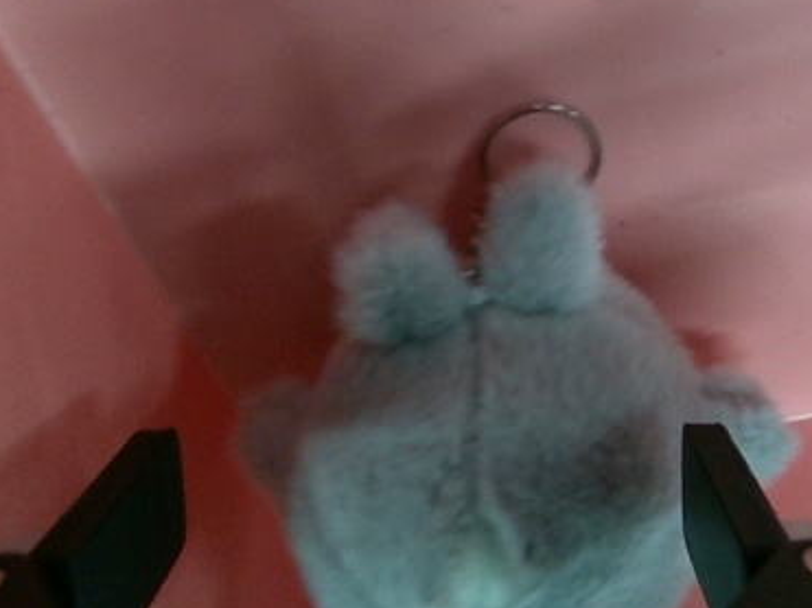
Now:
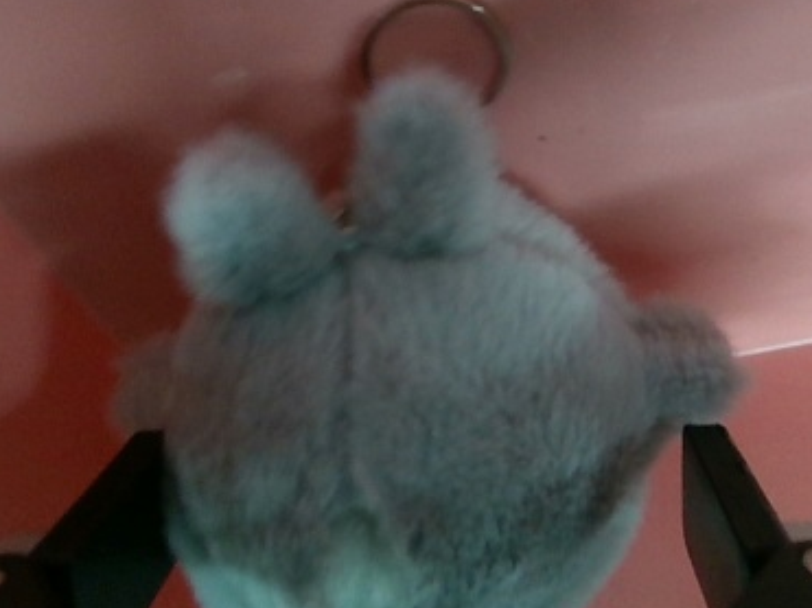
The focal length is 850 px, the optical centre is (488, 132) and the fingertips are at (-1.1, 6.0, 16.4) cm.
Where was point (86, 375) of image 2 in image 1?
[204, 414]
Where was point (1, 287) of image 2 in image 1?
[147, 338]
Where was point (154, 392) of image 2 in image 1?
[281, 426]
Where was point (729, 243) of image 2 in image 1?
[778, 318]
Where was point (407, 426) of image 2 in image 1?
[525, 451]
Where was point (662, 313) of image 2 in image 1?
[722, 380]
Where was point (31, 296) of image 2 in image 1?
[168, 346]
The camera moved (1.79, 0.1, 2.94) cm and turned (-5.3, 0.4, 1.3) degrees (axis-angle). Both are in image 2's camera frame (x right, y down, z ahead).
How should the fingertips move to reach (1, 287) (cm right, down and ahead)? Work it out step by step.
In image 1: (147, 338)
Lens distortion: small
Corrected for the turn = (147, 338) rotated by (5.3, -0.4, -1.3) degrees = (150, 264)
Shift in x = 150 - 1 = 149 px
Pixels from centre = 150 - 488 = -338 px
Depth = (focal length × move right - pixels from centre × move ahead) / shift = (850 × 1.79 - (-338) × 2.94) / 149 = (1521.5 - (-993.72)) / 149 = 2515.22 / 149 = 16.9 cm
Right of the camera = (x - centre x) × depth / focal length = (1 - 488) × 16.9 / 850 = -9.7 cm
Down from the camera = (y - centre y) × depth / focal length = (287 - 132) × 16.9 / 850 = 3.1 cm
Offset = (right, down, depth) - fingertips = (-9.7, 3.1, 16.9) - (-1.1, 6.0, 16.4) = (-8.6, -2.9, 0.5) cm
If I closed now, would that point be between the fingertips? no
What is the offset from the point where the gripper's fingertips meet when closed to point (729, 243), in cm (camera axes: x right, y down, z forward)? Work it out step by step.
In image 1: (778, 318)
Lens distortion: small
Corrected for the turn = (778, 318) rotated by (5.3, -0.4, -1.3) degrees = (770, 230)
Shift in x = 770 - 729 = 41 px
Pixels from centre = 770 - 488 = 282 px
Depth = (focal length × move right - pixels from centre × move ahead) / shift = (850 × 1.79 - 282 × 2.94) / 41 = (1521.5 - 829.08) / 41 = 692.42 / 41 = 16.9 cm
Right of the camera = (x - centre x) × depth / focal length = (729 - 488) × 16.9 / 850 = 4.8 cm
Down from the camera = (y - centre y) × depth / focal length = (243 - 132) × 16.9 / 850 = 2.2 cm
Offset = (right, down, depth) - fingertips = (4.8, 2.2, 16.9) - (-1.1, 6.0, 16.4) = (5.9, -3.8, 0.5) cm
If I closed now, would that point be between the fingertips? no
